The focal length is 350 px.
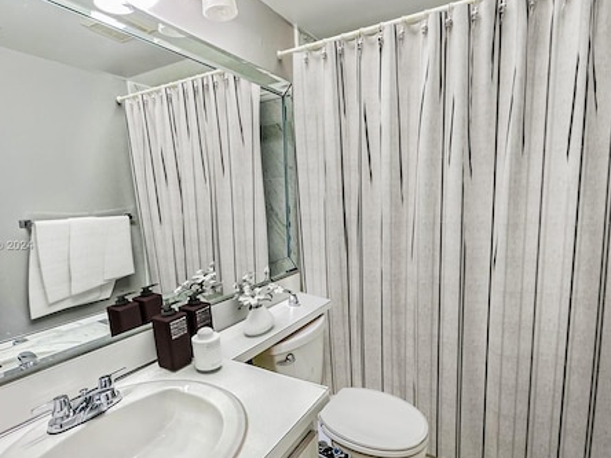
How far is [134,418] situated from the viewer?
0.84m

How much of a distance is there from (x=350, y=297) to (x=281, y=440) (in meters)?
1.10

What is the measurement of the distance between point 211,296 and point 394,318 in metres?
0.88

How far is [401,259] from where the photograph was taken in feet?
5.46

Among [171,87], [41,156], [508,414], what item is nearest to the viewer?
[41,156]

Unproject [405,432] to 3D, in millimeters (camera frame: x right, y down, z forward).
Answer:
(376, 776, 1306)

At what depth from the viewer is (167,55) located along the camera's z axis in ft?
3.93

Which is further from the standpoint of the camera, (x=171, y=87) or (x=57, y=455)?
(x=171, y=87)

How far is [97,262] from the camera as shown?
991 millimetres

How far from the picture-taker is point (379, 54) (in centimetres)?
162

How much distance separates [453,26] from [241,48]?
863 millimetres

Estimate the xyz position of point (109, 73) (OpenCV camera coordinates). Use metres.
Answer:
(-0.57, -0.45, 1.02)

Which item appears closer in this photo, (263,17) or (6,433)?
(6,433)

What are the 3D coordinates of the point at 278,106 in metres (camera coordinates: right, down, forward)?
(-0.14, -0.62, 1.84)

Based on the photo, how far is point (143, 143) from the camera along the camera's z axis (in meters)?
1.12

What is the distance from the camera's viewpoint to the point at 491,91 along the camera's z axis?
1.42m

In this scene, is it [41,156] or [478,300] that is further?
[478,300]

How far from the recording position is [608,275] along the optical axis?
129 cm

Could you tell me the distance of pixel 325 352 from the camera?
6.15ft

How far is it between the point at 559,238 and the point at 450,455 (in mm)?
1109

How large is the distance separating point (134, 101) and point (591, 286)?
1.71 m

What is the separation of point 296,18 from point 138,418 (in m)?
1.82

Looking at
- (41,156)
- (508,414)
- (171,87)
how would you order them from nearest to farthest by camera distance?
(41,156), (171,87), (508,414)
